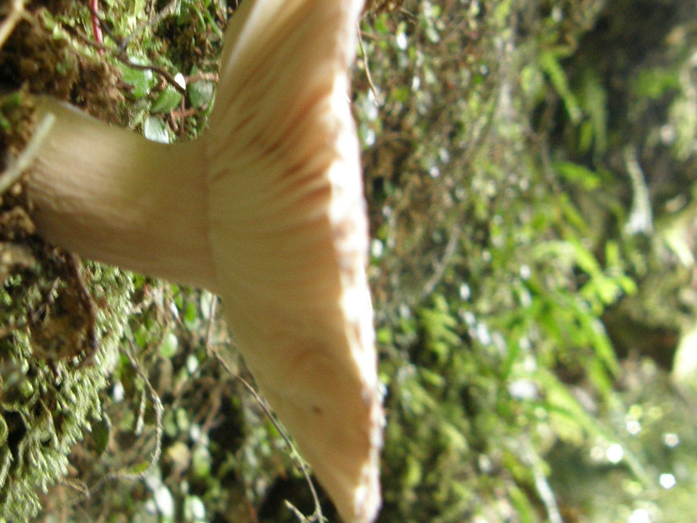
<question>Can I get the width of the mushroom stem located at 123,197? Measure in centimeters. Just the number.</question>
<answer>1.7</answer>
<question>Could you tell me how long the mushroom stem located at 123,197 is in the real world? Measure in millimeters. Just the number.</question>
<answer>26</answer>
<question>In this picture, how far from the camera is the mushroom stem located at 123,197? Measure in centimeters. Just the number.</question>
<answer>9.9</answer>
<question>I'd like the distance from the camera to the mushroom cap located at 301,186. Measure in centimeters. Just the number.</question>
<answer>8.0</answer>
